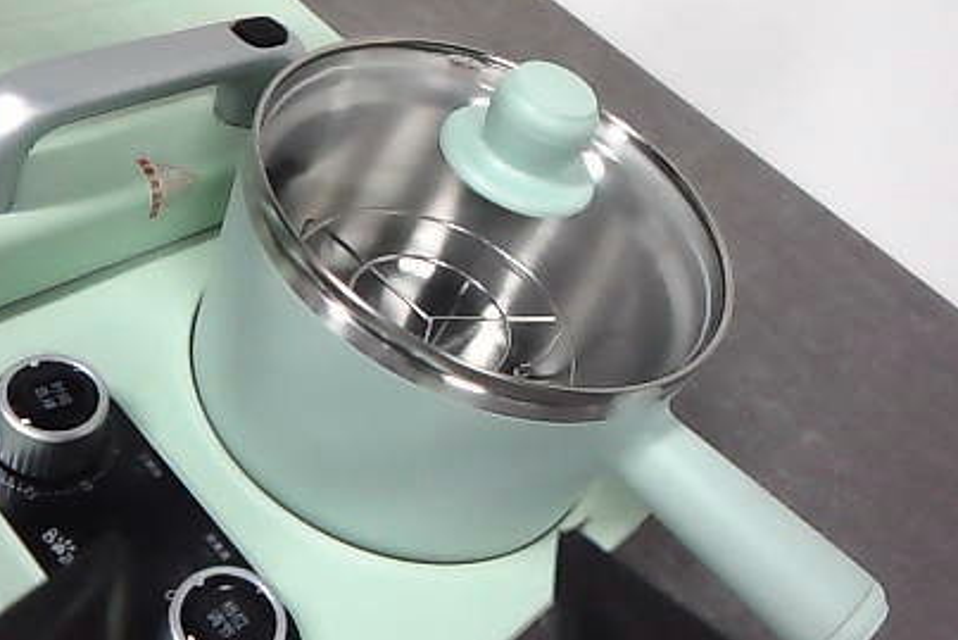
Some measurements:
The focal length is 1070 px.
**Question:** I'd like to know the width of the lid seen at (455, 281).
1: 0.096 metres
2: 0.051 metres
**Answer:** 1

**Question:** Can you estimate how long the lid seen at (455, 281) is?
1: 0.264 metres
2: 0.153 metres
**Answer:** 2

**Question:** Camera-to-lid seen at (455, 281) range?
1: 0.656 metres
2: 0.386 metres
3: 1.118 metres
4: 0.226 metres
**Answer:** 2

